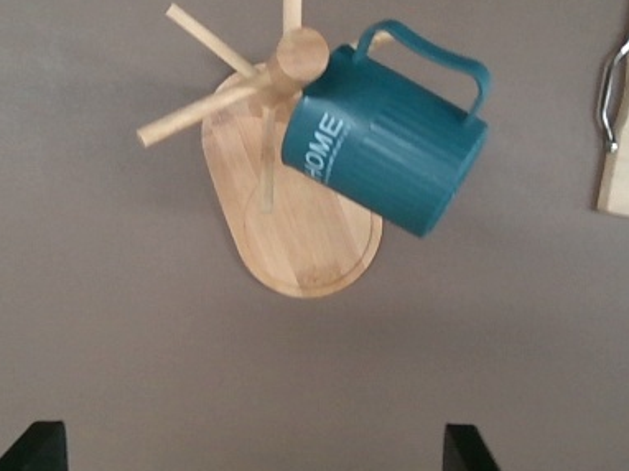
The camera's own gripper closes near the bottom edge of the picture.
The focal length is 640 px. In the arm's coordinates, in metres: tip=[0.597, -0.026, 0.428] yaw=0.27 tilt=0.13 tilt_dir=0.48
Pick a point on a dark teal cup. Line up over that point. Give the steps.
Dark teal cup: at (368, 132)
Going straight down, the gripper lands at: (224, 261)
Offset right in the image ≈ 0.074 m
Offset up in the image ≈ 0.098 m
Image right, in the arm's axes = (cos(yaw), sin(yaw)) = (cos(0.27), sin(0.27)) = (0.964, 0.267)
Image up, in the arm's axes = (-sin(yaw), cos(yaw)) = (-0.267, 0.964)
Move = offset right × image right + offset up × image up = 0.074 × (0.964, 0.267) + 0.098 × (-0.267, 0.964) = (0.045, 0.114) m
New position = tip + move = (0.597, -0.026) + (0.045, 0.114) = (0.642, 0.088) m
Length of the move = √(0.045² + 0.114²) = 0.123 m
Already lined up (within 0.02 m)? 0.123 ≥ 0.02, so no
